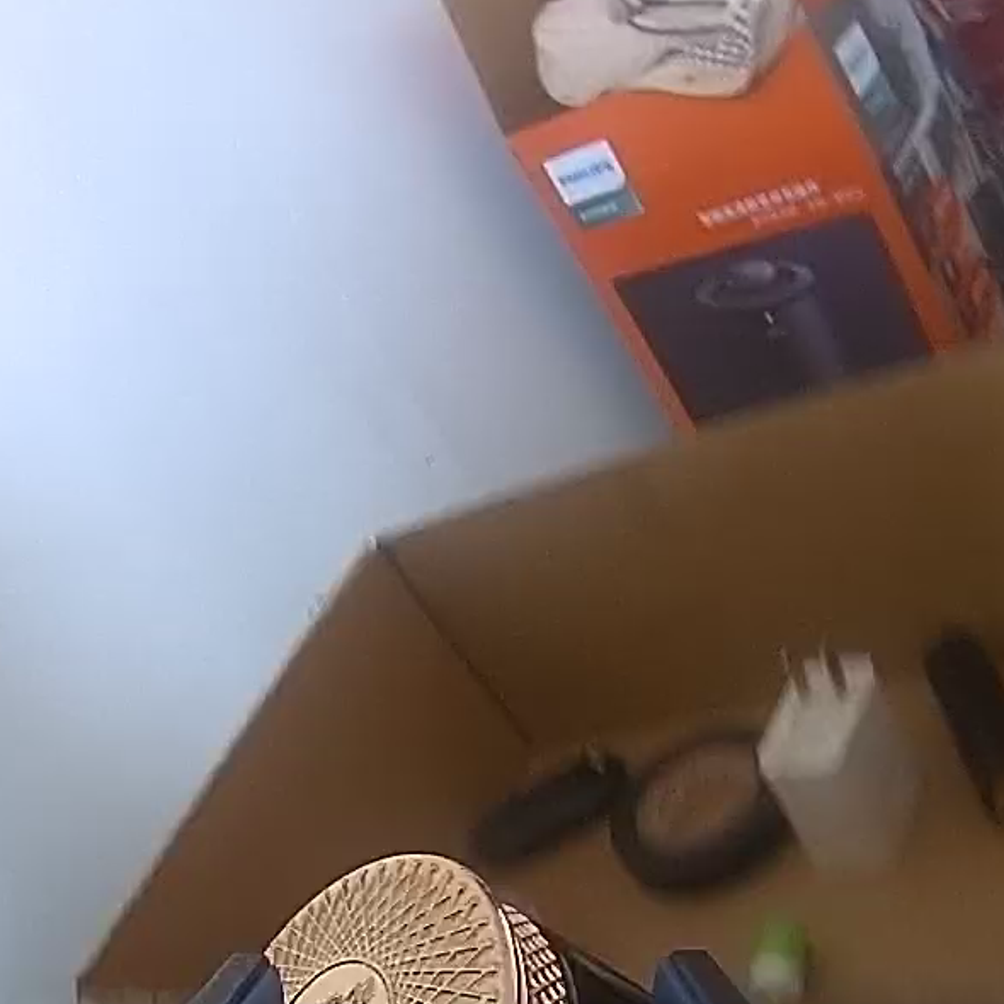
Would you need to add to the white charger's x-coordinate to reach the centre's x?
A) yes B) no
B)
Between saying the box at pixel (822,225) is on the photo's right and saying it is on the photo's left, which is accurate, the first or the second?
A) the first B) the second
A)
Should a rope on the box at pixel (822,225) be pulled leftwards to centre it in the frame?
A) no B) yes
B)
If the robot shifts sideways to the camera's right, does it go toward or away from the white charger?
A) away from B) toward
B)
